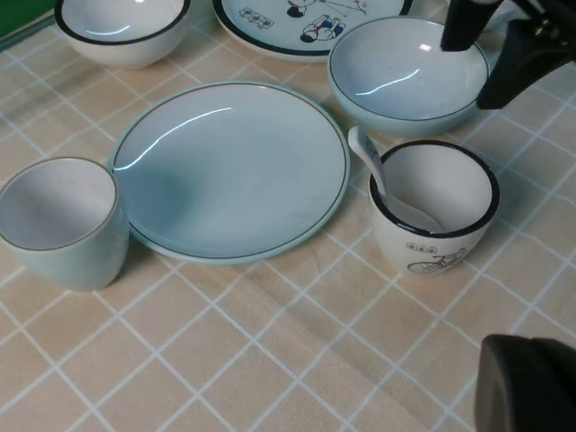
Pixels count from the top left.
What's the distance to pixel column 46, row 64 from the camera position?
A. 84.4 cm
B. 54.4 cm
B.
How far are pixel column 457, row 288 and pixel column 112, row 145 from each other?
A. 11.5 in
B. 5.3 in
A.
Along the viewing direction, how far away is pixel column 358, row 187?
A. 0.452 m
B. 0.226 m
A.
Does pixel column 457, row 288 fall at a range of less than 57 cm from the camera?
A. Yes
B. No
A.
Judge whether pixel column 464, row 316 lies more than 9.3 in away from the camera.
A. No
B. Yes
B.
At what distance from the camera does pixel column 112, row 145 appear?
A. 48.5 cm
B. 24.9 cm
A.
